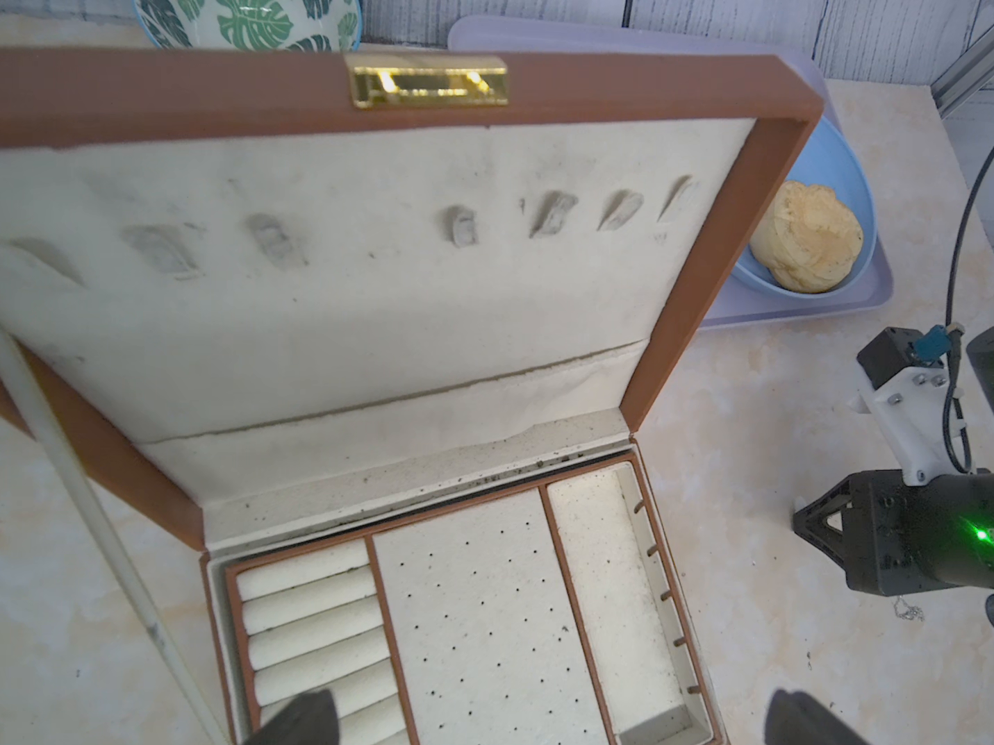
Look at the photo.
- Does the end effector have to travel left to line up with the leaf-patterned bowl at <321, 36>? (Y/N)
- Y.
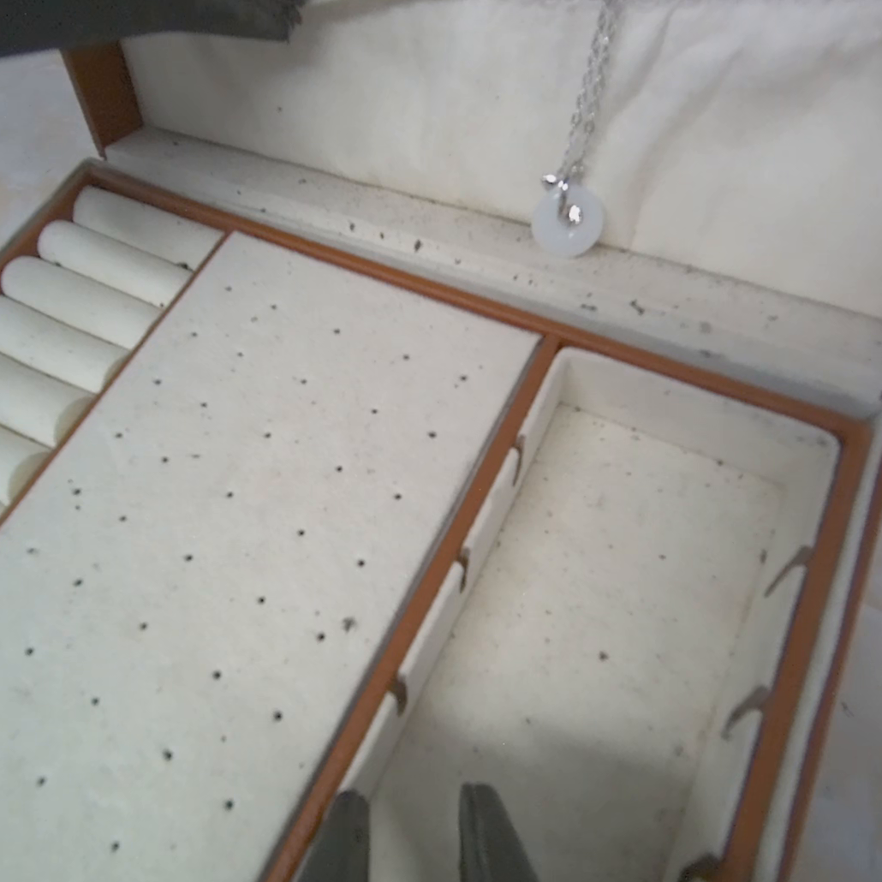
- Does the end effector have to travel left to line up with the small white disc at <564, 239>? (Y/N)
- N.
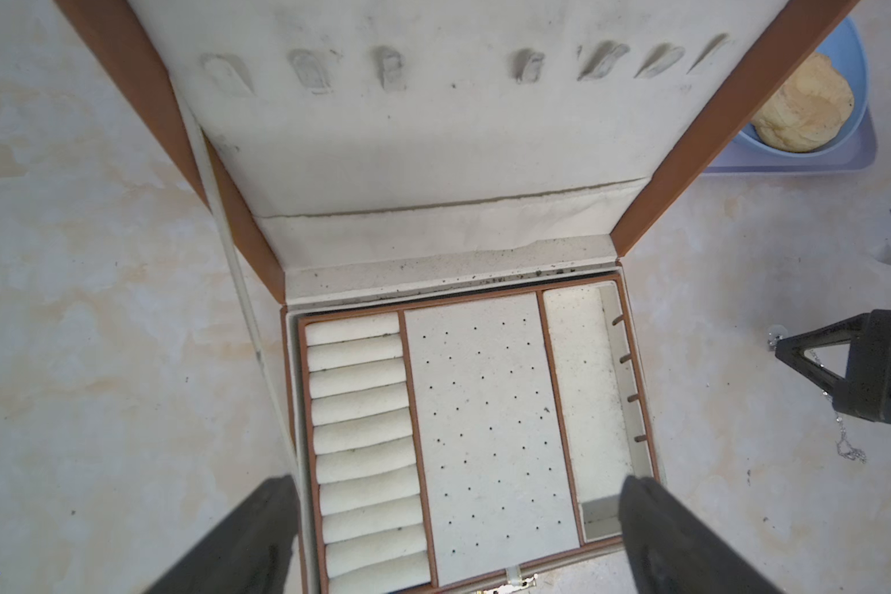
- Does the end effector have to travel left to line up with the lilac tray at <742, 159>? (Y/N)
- N.
